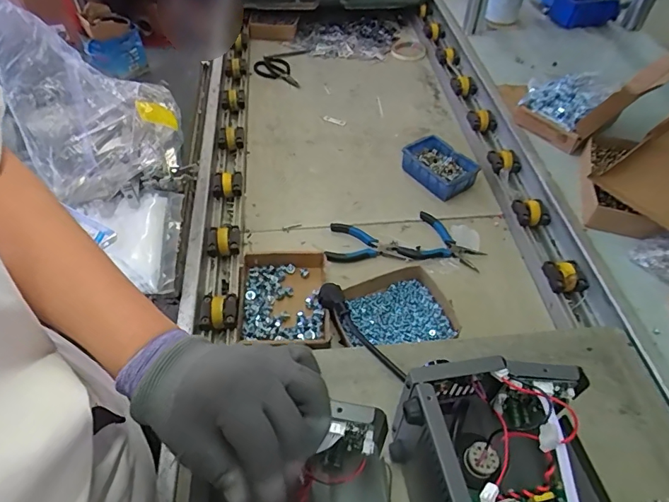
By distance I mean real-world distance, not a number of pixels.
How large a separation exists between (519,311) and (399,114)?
56.0 centimetres

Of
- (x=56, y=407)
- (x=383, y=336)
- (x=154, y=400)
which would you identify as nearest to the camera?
(x=56, y=407)

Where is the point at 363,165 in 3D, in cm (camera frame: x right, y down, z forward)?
(6.3, -18.3, 97.7)

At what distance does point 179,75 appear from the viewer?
1106 mm

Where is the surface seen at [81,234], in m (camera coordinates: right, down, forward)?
(-0.191, -0.013, 0.344)

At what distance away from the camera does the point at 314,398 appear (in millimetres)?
289

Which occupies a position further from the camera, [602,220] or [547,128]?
[547,128]

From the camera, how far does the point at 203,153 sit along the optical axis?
0.885 meters

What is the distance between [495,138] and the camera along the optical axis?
0.995 metres

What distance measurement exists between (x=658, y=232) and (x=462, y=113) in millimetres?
504

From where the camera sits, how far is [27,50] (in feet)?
2.341

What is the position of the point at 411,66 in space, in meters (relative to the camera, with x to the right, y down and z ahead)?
(0.210, -0.507, 1.245)

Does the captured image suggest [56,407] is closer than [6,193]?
Yes

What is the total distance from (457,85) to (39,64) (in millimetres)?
864

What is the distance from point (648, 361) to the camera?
620 millimetres

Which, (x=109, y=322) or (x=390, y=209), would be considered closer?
(x=109, y=322)

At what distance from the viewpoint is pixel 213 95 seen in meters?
1.003

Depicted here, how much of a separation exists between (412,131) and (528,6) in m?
0.681

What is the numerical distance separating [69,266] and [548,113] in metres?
0.946

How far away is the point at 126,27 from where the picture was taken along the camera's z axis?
3.122 ft

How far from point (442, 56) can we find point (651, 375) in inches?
35.37

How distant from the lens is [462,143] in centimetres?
101.2

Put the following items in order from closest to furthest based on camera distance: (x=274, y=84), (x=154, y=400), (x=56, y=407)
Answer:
(x=56, y=407)
(x=154, y=400)
(x=274, y=84)
